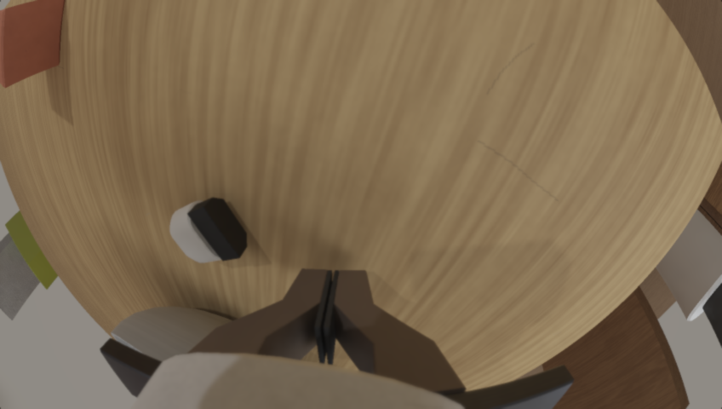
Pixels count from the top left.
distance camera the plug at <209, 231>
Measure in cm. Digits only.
8.0
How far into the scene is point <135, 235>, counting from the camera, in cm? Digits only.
11.6
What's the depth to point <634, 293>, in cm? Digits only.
78.5
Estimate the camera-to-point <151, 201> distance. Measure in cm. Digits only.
9.6
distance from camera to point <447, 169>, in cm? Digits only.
7.0
